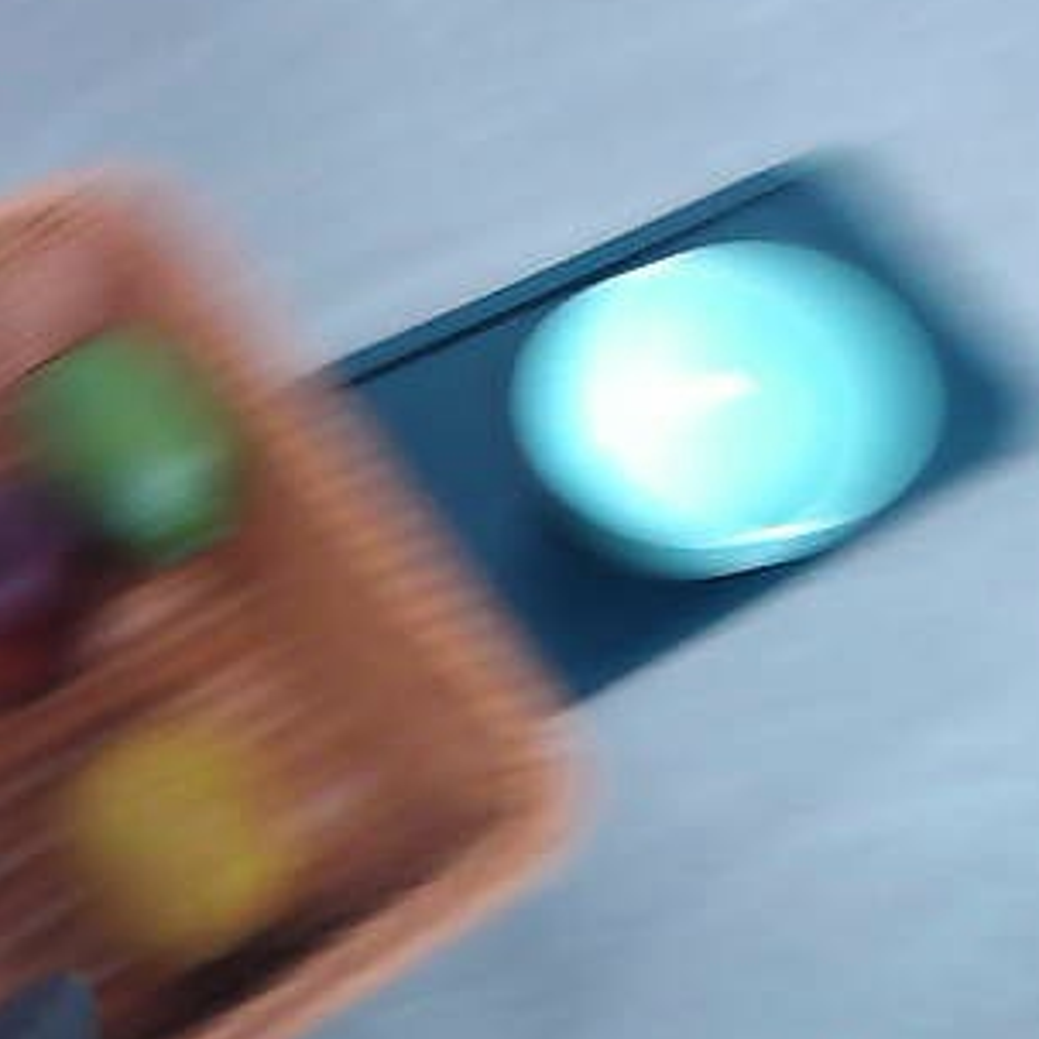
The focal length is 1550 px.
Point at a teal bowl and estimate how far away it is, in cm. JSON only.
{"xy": [732, 402], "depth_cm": 57.2}
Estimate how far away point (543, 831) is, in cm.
43.4
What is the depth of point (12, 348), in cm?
53.3
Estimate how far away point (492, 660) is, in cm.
45.7
